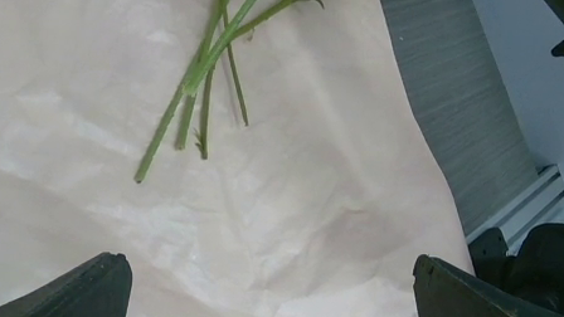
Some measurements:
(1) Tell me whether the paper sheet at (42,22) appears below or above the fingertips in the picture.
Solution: above
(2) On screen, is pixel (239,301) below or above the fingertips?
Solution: below
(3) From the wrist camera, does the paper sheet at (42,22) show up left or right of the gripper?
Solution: left
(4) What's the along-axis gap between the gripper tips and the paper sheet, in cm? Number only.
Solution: 24.1
